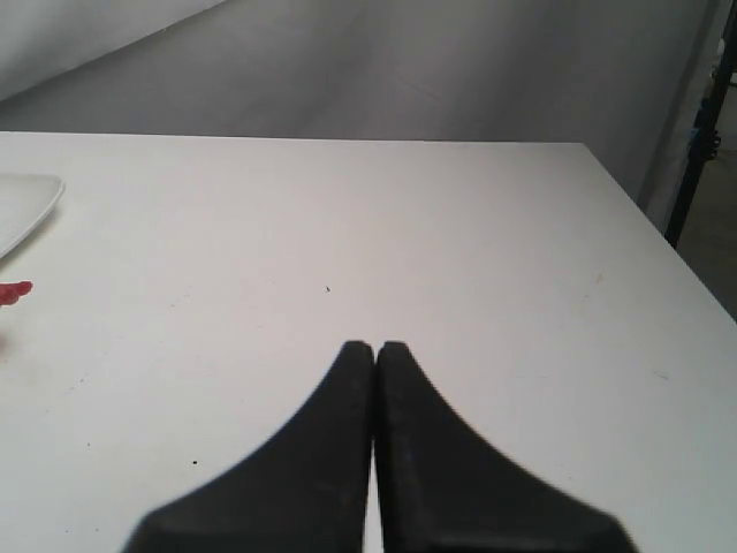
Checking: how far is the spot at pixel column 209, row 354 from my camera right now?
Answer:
About 37.7 centimeters from the camera.
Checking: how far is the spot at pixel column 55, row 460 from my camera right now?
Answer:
About 30.7 centimeters from the camera.
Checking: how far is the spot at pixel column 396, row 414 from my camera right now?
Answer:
About 8.6 centimeters from the camera.
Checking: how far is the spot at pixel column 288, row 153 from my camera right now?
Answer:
About 64.5 centimeters from the camera.
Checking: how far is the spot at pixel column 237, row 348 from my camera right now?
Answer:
About 38.3 centimeters from the camera.
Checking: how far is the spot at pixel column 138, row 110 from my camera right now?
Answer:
About 90.0 centimeters from the camera.
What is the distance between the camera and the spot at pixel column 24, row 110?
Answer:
Approximately 88.8 centimeters.
